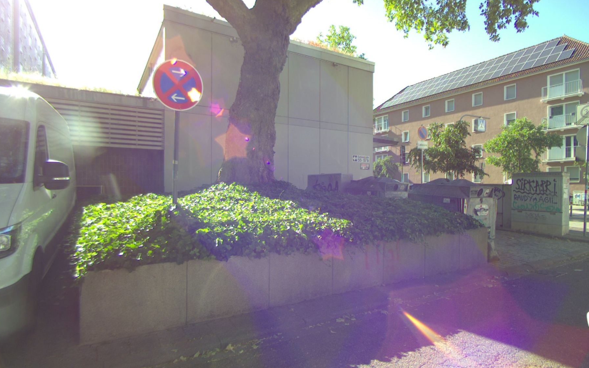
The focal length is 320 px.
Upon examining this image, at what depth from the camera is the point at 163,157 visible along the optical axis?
36.4 feet

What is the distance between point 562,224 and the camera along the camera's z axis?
1098cm

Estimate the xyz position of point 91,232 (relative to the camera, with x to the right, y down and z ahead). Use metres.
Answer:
(-2.35, 0.54, 3.69)

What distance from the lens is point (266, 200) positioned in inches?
219

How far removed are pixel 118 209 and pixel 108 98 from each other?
714 cm

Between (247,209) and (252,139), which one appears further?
(252,139)

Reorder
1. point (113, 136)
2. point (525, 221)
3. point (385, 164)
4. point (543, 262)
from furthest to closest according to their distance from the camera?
point (385, 164) > point (113, 136) > point (525, 221) > point (543, 262)

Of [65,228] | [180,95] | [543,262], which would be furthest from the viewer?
[543,262]

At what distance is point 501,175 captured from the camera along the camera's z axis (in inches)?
1349

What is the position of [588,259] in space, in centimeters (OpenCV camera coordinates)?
(636, 158, 702)

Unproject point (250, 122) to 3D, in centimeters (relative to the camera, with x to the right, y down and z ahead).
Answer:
(-105, -140, 769)

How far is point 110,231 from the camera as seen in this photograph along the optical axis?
345 centimetres

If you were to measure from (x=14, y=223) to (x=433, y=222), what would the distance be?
579cm

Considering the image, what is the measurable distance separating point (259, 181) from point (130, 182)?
21.6 feet

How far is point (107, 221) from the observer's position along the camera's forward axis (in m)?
4.16

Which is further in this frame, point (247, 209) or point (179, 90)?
point (247, 209)

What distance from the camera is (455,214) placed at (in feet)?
20.3

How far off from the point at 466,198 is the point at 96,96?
35.7 feet

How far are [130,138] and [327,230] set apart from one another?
8.79 m

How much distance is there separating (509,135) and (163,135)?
84.1ft

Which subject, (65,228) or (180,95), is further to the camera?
(65,228)

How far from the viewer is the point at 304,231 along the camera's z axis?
4.31 metres

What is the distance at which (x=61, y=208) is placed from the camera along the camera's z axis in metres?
5.76
